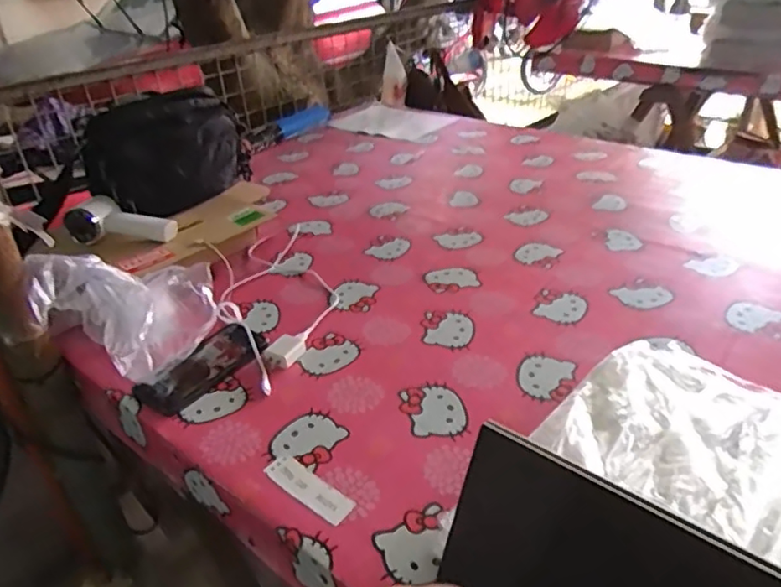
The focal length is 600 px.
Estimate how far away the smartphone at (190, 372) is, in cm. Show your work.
Opposite edges: (139, 402), (246, 331)
Actual size across the line of sight: about 16.3 cm
Apparent size = sqrt((246 - 139)^2 + (402 - 331)^2) = 128 px
Distance = focal length * actual size / apparent size = 600 * 16.3 / 128 = 76.4 cm
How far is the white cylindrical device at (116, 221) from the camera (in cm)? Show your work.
Opposite edges: (63, 223), (176, 221)
Actual size across the line of sight: about 17.1 cm
Apparent size = sqrt((176 - 63)^2 + (223 - 221)^2) = 113 px
Distance = focal length * actual size / apparent size = 600 * 17.1 / 113 = 90.8 cm
